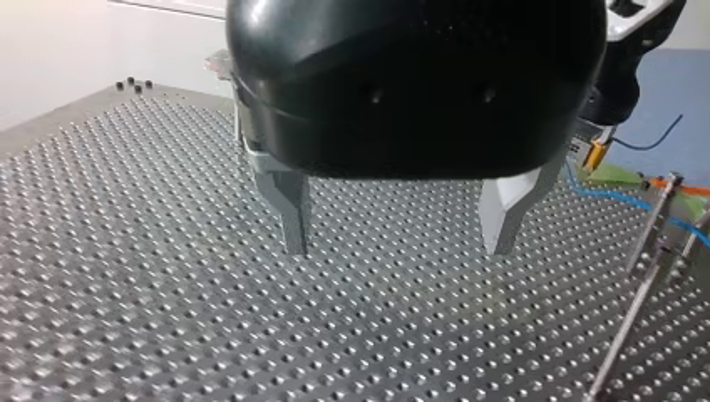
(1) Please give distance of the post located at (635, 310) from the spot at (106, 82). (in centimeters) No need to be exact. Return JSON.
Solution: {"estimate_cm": 139}
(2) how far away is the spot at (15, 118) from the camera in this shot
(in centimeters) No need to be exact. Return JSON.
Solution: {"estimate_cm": 146}
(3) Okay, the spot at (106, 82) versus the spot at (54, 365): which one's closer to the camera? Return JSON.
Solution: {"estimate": "spot at (54, 365)"}
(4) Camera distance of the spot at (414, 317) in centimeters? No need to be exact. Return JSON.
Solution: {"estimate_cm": 40}
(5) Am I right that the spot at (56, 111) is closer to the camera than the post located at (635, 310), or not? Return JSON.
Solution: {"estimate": false}
